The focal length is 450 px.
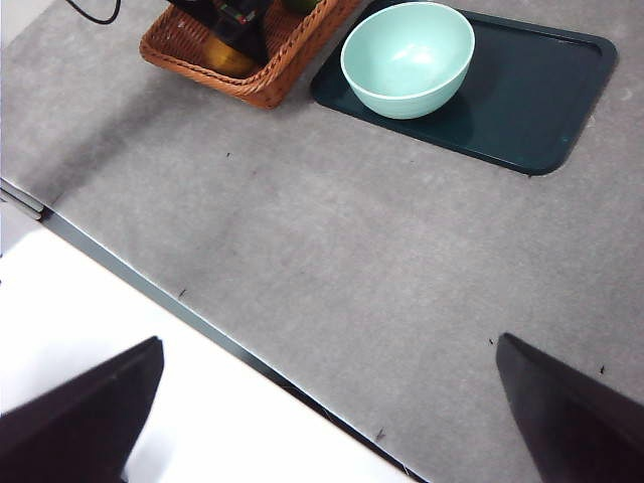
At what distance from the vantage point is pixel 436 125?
435 millimetres

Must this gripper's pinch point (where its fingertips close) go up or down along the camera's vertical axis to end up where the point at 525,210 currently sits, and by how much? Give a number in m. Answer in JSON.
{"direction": "up", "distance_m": 0.054}

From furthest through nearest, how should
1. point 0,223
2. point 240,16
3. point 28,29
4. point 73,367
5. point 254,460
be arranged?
point 28,29
point 0,223
point 240,16
point 73,367
point 254,460

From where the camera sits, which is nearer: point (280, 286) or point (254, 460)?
point (254, 460)

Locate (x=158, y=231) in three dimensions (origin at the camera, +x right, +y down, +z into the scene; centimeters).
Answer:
(-17.5, -0.8, 46.3)

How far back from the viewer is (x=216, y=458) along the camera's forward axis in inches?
13.79

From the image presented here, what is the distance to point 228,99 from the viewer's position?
0.525 metres

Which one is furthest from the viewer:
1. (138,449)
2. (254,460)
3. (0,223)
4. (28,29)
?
(28,29)

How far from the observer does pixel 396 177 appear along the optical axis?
0.424 metres

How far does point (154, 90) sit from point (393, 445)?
19.15 inches

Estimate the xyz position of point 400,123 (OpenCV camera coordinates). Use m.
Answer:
(0.070, -0.115, 0.445)

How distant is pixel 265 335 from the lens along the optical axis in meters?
0.385

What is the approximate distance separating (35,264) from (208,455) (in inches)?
11.43

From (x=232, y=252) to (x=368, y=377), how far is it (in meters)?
0.174

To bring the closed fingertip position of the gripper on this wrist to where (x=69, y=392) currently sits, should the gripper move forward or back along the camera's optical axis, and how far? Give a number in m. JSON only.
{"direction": "back", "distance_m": 0.032}

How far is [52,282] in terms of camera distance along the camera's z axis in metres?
0.467

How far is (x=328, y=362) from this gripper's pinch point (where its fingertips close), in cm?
24.8

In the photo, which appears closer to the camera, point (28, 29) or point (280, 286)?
point (280, 286)

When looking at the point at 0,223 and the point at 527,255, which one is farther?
the point at 0,223

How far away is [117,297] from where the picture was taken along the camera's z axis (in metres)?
0.441

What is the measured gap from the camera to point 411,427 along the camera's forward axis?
0.327m

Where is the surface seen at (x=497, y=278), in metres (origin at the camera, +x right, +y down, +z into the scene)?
(0.132, 0.030, 0.359)

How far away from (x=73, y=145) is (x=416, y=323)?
1.520ft

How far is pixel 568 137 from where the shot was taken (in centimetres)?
39.2

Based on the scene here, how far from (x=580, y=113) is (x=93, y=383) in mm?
430

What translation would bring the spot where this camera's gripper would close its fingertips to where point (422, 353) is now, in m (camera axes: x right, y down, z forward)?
(0.069, 0.057, 0.225)

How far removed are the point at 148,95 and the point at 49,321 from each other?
0.288 metres
